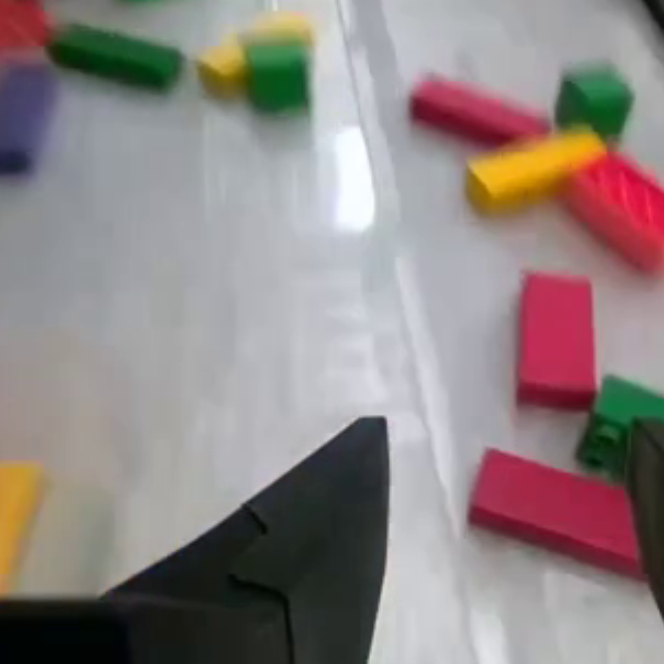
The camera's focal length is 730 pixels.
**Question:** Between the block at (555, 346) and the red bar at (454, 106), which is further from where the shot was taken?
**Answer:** red bar

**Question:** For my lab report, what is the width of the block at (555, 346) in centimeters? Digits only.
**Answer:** 3.0

